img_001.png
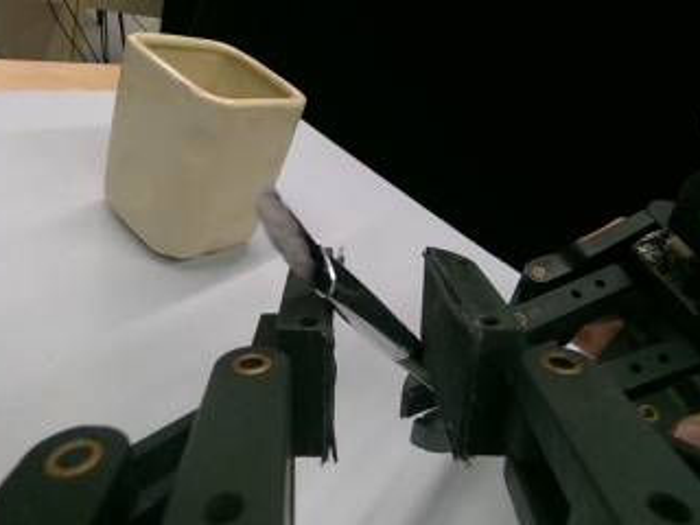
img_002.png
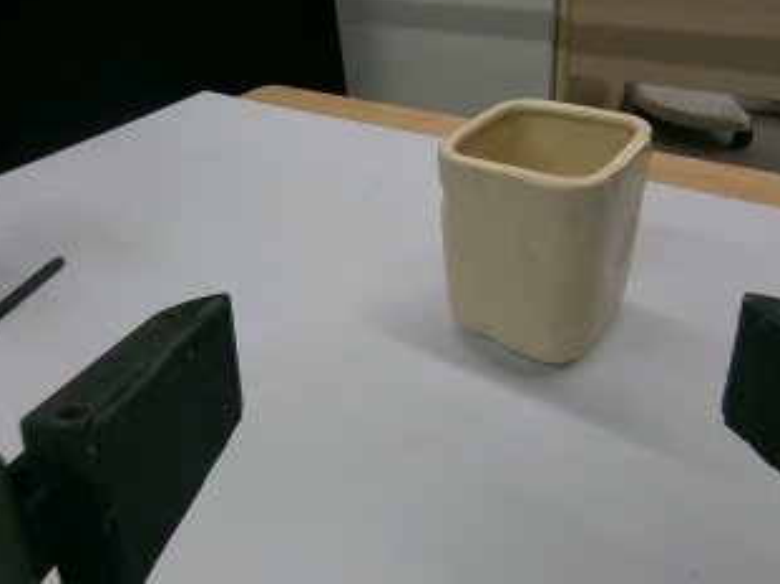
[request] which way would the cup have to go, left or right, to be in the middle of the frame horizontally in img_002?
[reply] left
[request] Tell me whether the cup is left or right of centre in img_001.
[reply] left
